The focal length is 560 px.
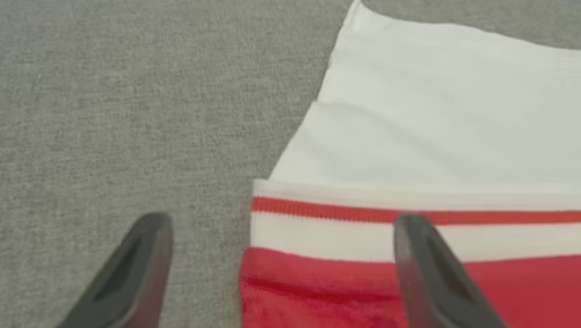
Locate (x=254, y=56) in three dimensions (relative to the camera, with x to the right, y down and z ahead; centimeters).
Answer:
(-1.4, -4.0, 20.6)

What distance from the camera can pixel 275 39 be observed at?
217 millimetres

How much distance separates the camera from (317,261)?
131 mm

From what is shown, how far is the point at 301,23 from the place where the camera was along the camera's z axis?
0.229 meters

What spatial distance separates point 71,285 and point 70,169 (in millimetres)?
41

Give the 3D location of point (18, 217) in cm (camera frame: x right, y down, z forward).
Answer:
(-7.4, 1.4, 14.5)

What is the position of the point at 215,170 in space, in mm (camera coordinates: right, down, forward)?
(-22, 2, 161)

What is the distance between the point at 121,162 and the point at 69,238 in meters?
0.030

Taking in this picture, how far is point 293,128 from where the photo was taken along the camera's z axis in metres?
0.175

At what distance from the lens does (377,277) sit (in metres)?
0.129

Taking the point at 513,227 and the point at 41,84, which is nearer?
the point at 513,227

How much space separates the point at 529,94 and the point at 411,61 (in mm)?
41

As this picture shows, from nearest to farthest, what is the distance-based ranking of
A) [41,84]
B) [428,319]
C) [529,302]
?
1. [428,319]
2. [529,302]
3. [41,84]

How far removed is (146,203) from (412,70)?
104 mm

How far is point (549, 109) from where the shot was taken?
185 millimetres

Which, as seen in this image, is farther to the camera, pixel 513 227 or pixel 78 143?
pixel 78 143

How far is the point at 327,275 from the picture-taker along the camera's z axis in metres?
0.128

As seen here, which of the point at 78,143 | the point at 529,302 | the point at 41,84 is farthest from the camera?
the point at 41,84

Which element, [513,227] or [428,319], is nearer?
[428,319]

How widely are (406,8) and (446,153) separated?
96mm

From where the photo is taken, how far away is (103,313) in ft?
0.254

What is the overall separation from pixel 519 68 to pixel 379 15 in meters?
0.057

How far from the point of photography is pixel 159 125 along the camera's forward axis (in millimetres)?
175
